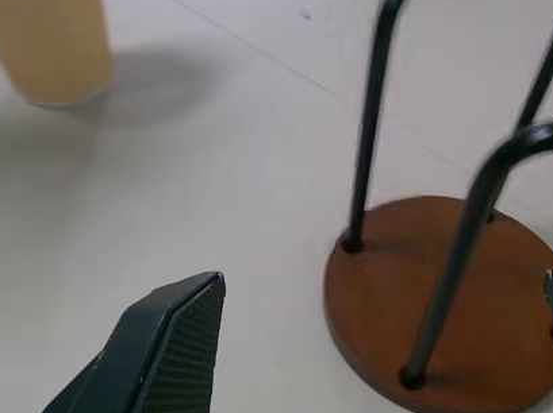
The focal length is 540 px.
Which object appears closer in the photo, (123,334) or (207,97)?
(123,334)

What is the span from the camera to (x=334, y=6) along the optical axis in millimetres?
393

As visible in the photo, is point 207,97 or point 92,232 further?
point 207,97

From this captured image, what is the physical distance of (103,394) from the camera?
0.064m

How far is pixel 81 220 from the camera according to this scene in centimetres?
25.0

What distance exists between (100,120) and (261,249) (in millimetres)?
128

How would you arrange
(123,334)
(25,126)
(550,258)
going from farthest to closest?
(25,126)
(550,258)
(123,334)

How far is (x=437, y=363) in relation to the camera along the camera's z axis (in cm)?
18.8

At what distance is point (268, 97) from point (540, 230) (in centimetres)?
16.7

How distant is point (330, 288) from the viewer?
21.3cm

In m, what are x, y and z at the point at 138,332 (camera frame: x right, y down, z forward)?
(-0.018, 0.017, 0.073)

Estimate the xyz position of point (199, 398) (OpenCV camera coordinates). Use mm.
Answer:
(-12, 30, 83)

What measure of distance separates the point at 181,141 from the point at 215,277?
0.200 meters

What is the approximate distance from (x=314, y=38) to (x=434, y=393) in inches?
10.12

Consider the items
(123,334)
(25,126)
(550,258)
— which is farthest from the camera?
(25,126)

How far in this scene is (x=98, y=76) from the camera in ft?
1.027

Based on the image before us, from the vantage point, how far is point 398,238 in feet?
0.759

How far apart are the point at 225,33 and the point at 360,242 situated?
206mm

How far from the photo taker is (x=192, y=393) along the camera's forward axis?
80mm

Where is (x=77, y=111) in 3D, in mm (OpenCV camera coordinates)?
(-109, -52, 308)

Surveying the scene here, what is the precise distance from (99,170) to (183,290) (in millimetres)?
202

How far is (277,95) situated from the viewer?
319mm

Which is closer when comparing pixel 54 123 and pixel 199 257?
pixel 199 257
